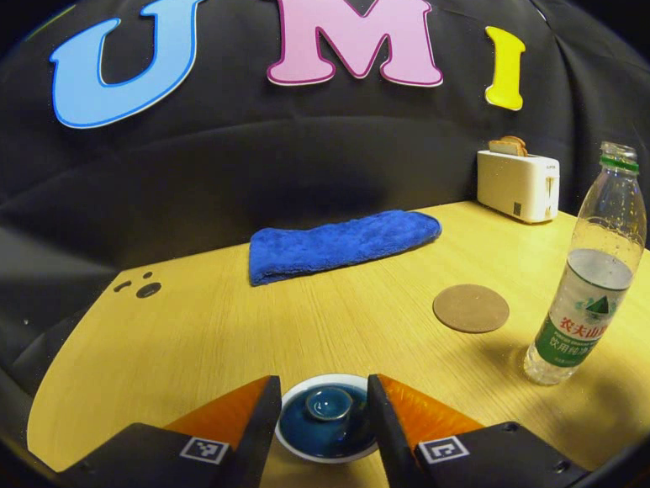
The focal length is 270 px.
the white toaster at (x=519, y=186) z distance from camera: 458 millimetres
true distance the white toaster at (x=519, y=186) to the point at (x=296, y=372): 576 millimetres
further back: the black cloth wall at (x=282, y=167) or the light wooden table at (x=316, y=327): The black cloth wall
measured distance the black cloth wall at (x=282, y=167) to the blue towel at (x=337, y=244): 183 millimetres
which nearer the point at (x=181, y=333) or the blue towel at (x=337, y=244): The point at (x=181, y=333)
the point at (x=197, y=230) distance from viewpoint: 480 millimetres
